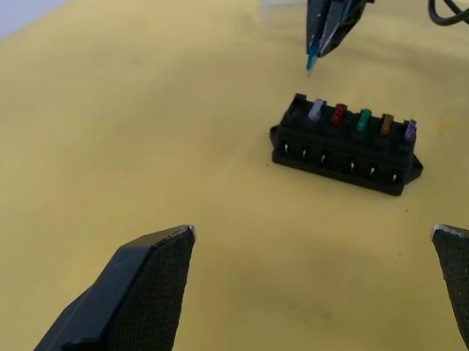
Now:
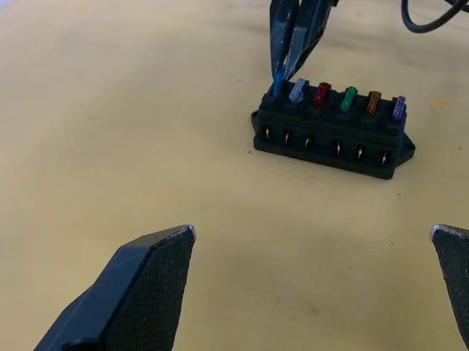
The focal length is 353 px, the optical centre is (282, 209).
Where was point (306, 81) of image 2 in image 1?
[324, 102]
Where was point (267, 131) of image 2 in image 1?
[286, 146]
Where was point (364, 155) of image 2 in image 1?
[376, 172]
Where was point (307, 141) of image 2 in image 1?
[323, 157]
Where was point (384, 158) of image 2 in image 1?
[394, 176]
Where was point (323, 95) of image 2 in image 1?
[340, 116]
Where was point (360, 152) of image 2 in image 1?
[372, 170]
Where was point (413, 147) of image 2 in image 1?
[421, 167]
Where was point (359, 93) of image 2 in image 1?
[373, 115]
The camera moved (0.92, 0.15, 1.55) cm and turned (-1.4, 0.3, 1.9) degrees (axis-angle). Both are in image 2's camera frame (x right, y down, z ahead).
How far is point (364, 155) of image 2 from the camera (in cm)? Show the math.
In image 1: (376, 172)
Lens distortion: small
Without the rotation = (376, 172) rotated by (1.4, -0.3, -1.9) degrees = (373, 160)
Parallax in x = 373 - 364 = 9 px, too small to triangulate
Depth by eye ≈ 22.3 cm
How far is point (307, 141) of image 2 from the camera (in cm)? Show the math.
In image 1: (323, 157)
Lens distortion: small
Without the rotation = (323, 157) rotated by (1.4, -0.3, -1.9) degrees = (319, 147)
Parallax in x = 319 - 307 = 12 px
Pixels from centre = 319 - 282 = 37 px
Depth = (focal length * move right - pixels from centre * move ahead) / parallax = (353 * 0.92 - 37 * 1.55) / 12 = (324.76 - 57.35) / 12 = 267.41 / 12 = 22.3 cm
